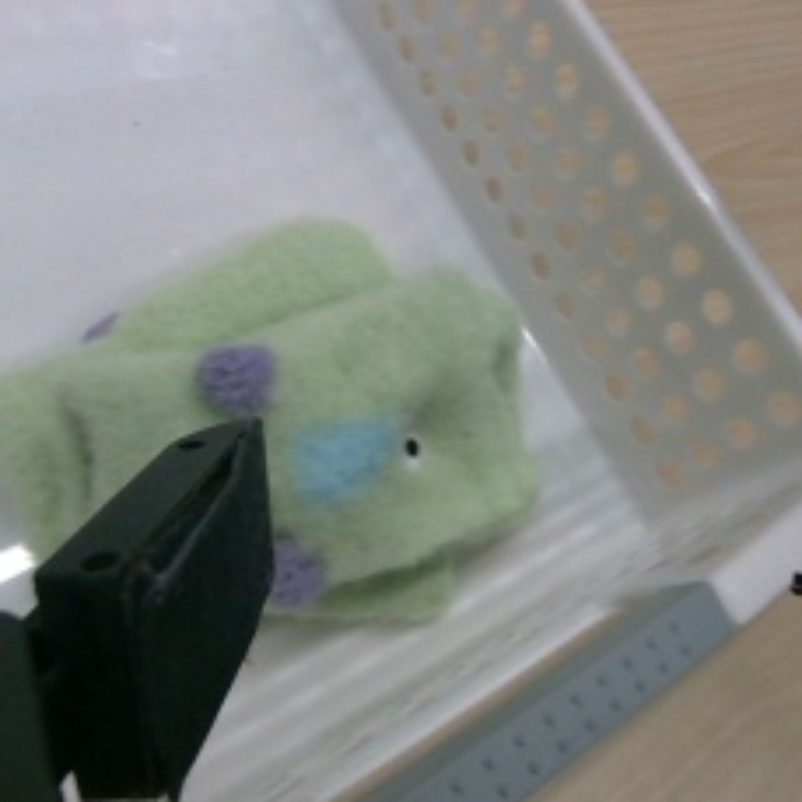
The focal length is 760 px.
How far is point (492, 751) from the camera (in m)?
0.116
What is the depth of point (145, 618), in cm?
6.2
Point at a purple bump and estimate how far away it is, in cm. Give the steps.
Location: (239, 369)
Edge pixels: (201, 378), (271, 378)
Apparent size = 271 - 201 = 70 px
Actual size ≈ 1.4 cm
Distance = focal length * actual size / apparent size = 760 * 1.4 / 70 = 15.2 cm
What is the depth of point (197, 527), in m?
0.073
